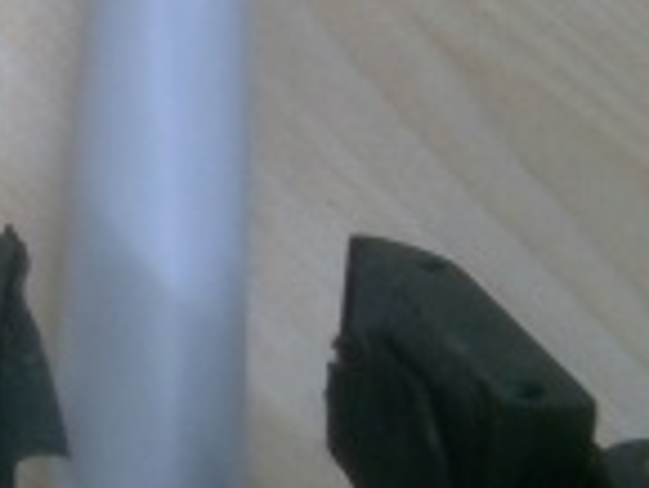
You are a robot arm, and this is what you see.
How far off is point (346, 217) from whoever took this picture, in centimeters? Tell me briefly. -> The camera is separated from point (346, 217) by 15.5 centimeters.
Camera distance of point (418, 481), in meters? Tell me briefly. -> Point (418, 481) sits 0.086 meters from the camera.
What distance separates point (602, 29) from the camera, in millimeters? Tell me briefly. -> Point (602, 29) has a depth from the camera of 172 millimeters.
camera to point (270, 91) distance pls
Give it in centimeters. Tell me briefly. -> Point (270, 91) appears at a camera distance of 15.5 centimeters.
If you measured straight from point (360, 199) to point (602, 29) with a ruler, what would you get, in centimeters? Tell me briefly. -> The direct distance between point (360, 199) and point (602, 29) works out to 5.0 centimeters.
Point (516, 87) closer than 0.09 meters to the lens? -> no
